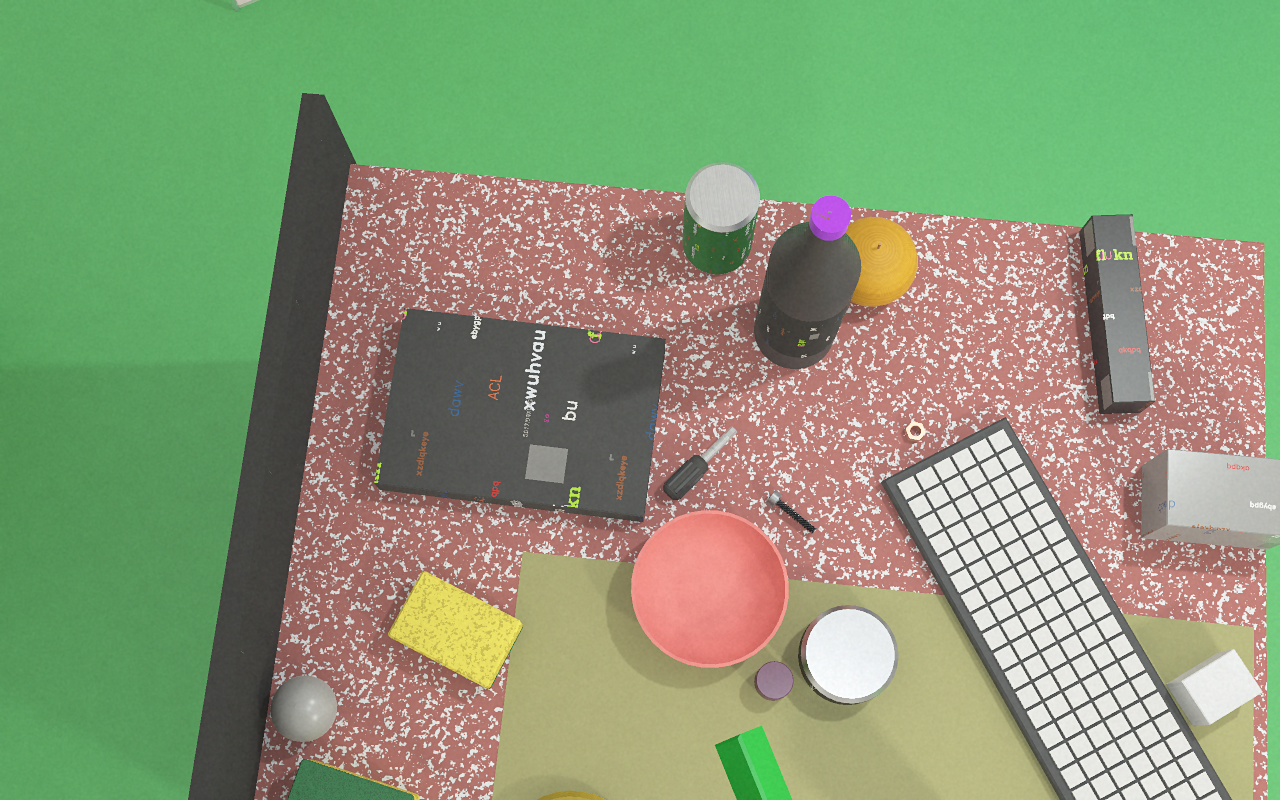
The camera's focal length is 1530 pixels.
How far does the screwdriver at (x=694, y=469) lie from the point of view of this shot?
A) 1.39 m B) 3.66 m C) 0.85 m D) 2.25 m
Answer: A
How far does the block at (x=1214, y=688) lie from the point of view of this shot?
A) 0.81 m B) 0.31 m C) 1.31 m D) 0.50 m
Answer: C
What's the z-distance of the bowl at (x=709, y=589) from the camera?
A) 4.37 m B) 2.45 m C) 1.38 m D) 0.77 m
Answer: C
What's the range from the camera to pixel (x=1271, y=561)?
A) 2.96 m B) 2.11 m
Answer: B
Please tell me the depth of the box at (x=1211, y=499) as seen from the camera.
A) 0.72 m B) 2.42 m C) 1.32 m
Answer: C
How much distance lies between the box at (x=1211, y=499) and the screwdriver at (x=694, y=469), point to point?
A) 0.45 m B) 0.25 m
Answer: A
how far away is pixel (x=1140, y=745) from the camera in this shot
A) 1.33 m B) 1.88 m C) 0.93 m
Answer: A
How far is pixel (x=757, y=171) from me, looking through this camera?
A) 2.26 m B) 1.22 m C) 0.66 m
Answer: A
